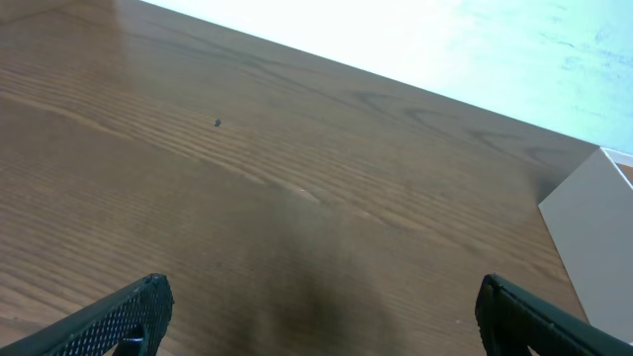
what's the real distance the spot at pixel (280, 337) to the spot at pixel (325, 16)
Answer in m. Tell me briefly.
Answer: That's roughly 0.512m.
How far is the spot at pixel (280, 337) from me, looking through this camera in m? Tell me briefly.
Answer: The camera is 0.242m from the spot at pixel (280, 337).
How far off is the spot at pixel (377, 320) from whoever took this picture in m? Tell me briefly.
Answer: The depth is 0.267m.
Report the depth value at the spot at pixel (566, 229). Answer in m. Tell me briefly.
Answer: Somewhere near 0.363m.
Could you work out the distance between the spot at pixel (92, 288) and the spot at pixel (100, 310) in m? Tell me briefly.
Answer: Around 0.216m, point to point.
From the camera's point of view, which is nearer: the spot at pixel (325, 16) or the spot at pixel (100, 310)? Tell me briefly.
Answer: Looks like the spot at pixel (100, 310).
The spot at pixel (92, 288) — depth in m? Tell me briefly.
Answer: Somewhere near 0.239m.
